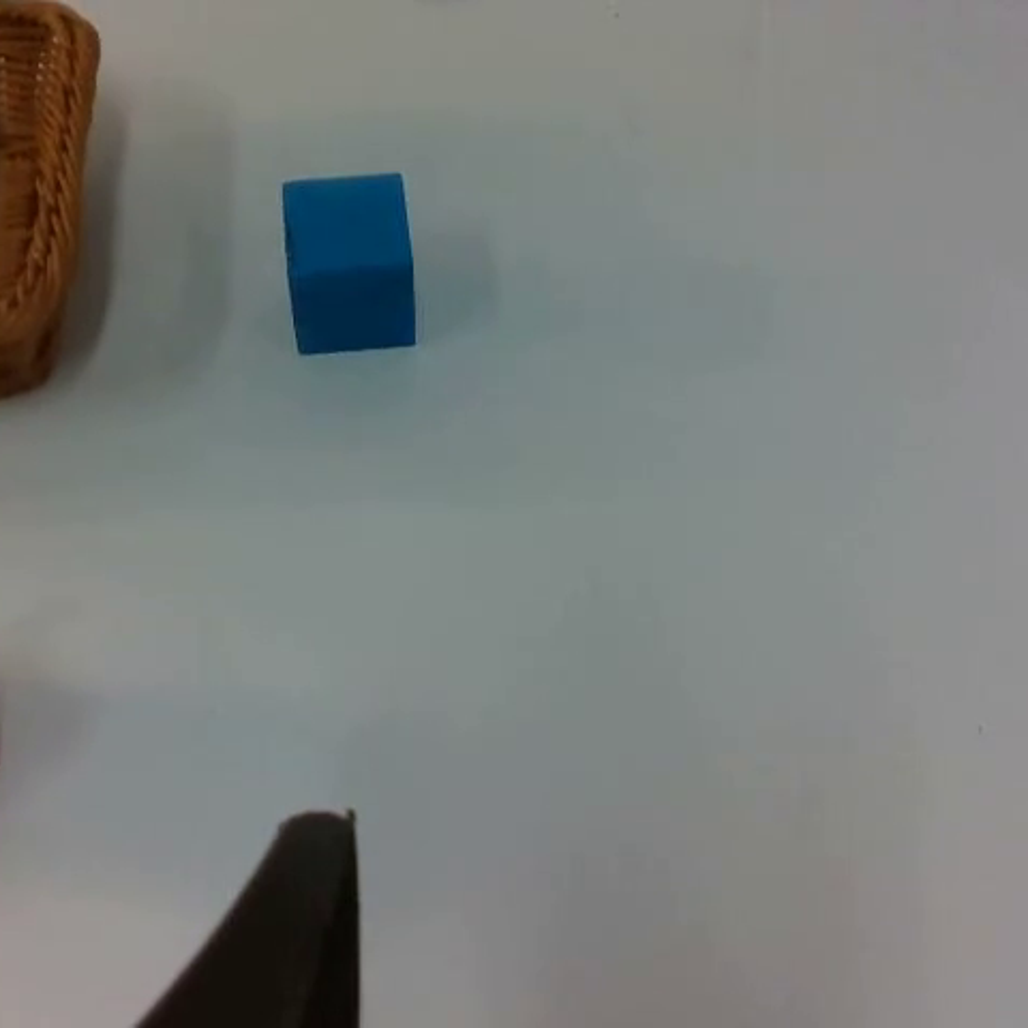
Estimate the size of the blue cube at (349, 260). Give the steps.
Real span ≈ 6.7 cm
Edge pixels: (343, 179), (356, 350)
Apparent span = √((356 − 343)² + (350 − 179)²) = 171 px
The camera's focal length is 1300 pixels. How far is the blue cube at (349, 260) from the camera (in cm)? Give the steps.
Depth = focal length × real span ÷ apparent span = 1300 × 6.7 ÷ 171 = 50.9 cm
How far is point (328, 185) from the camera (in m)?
0.52
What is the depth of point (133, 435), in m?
0.52
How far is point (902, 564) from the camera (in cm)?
47.3
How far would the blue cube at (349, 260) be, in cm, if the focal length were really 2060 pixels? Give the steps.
Depth = focal length × real span ÷ apparent span = 2060 × 6.7 ÷ 171 = 80.7 cm
